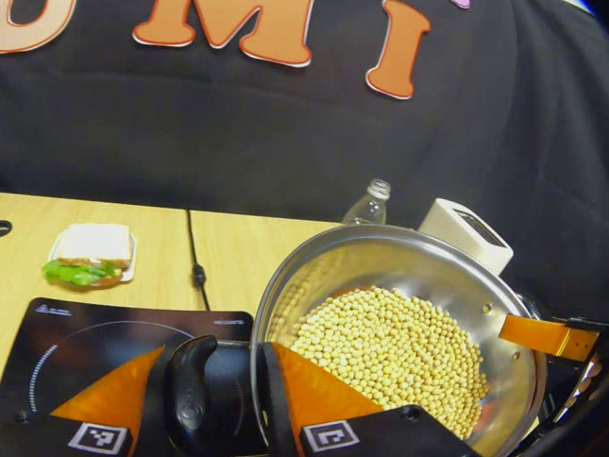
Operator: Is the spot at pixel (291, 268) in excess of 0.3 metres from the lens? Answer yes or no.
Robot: No
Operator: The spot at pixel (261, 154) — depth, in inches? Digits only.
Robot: 24.0
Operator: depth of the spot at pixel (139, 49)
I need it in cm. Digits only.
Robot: 38.3
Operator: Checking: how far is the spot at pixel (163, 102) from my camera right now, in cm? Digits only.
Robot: 46.6
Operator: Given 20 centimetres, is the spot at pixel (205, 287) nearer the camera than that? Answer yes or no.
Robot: No
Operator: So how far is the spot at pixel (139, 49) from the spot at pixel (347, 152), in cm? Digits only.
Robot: 50.2
